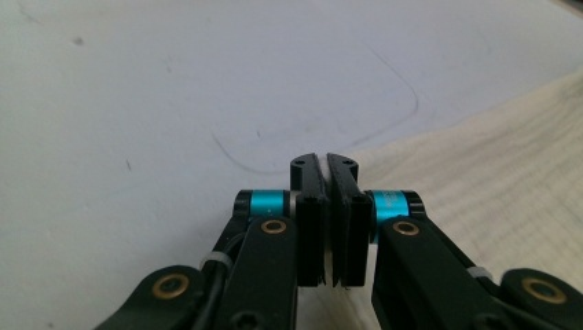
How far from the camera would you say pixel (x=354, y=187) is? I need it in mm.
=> Looks like 83 mm.
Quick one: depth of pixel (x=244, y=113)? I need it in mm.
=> I'd say 172 mm.
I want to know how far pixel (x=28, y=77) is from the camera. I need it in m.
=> 0.159 m, roughly.
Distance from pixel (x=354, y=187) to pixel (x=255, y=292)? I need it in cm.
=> Close to 4.2 cm.
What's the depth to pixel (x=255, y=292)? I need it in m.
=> It's roughly 0.052 m from the lens.
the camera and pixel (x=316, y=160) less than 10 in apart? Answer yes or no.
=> yes
